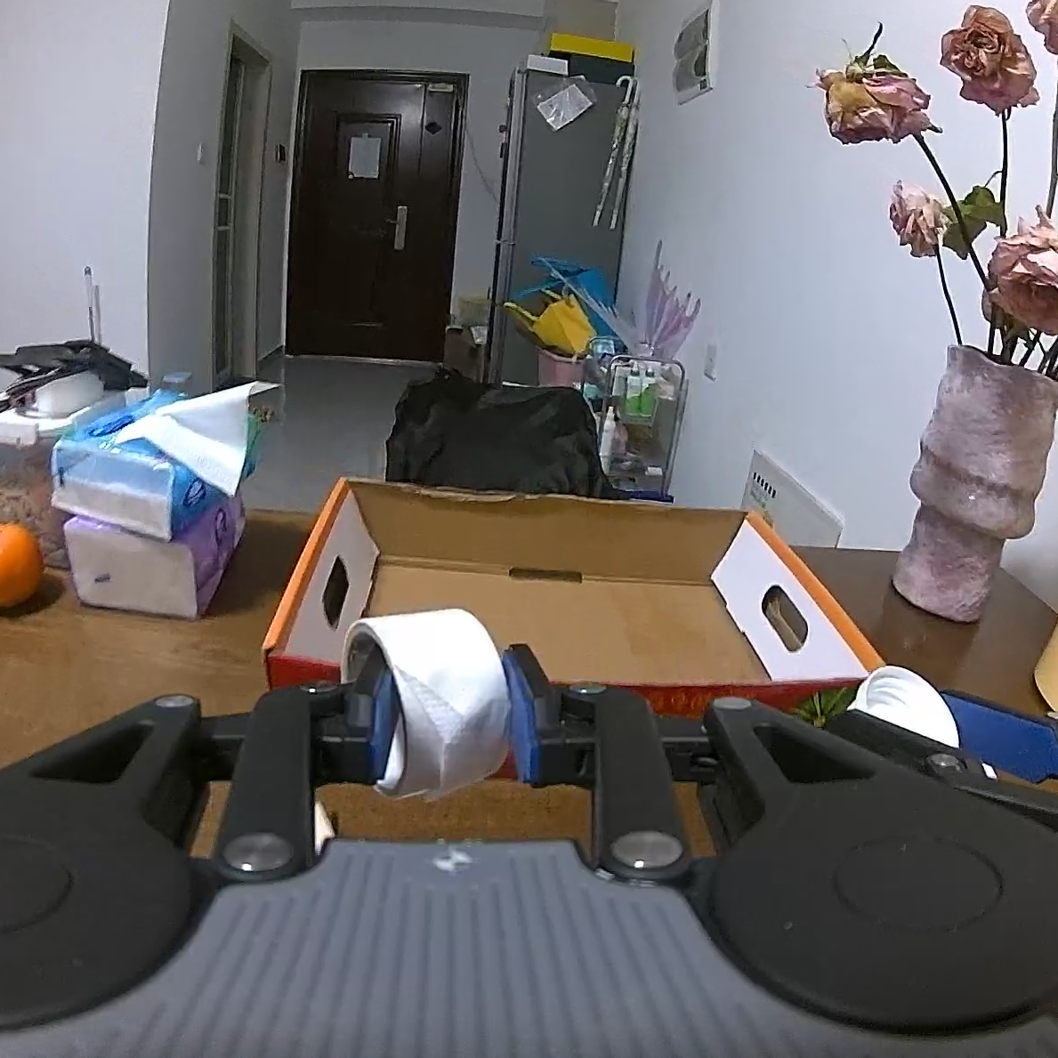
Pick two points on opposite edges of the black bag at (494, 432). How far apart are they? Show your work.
Real size ≈ 48.2 cm
Endpoints: (394, 423), (597, 442)
Size in the image = √((597 − 394)² + (442 − 423)²) = 204 px
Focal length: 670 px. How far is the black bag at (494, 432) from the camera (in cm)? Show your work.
Distance from the camera = focal length × real size / size in the image = 670 × 48.2 / 204 = 158.3 cm
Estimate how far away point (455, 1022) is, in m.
0.038
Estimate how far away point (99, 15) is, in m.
1.900
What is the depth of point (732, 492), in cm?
159.6
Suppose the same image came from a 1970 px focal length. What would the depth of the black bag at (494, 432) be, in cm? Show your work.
Distance from the camera = focal length × real size / size in the image = 1970 × 48.2 / 204 = 465.5 cm
